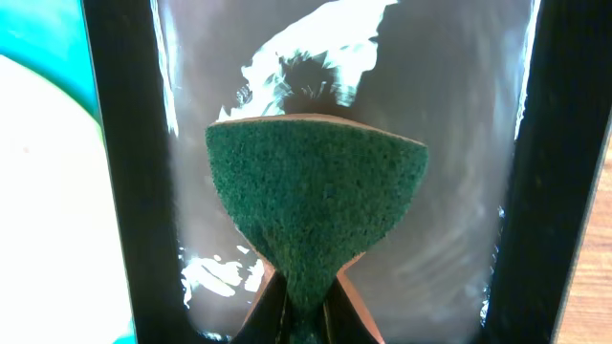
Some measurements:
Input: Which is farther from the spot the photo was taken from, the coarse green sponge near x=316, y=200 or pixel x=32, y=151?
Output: Pixel x=32, y=151.
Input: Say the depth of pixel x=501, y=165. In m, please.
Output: The depth is 0.153 m.
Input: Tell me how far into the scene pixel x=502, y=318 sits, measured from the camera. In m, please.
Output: It's roughly 0.159 m from the lens.
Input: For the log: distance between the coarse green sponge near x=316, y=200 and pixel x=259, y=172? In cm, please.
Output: Around 1.6 cm, point to point.
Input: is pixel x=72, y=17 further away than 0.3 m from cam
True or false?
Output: false
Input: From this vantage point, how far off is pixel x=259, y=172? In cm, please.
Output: Maybe 7.8 cm.
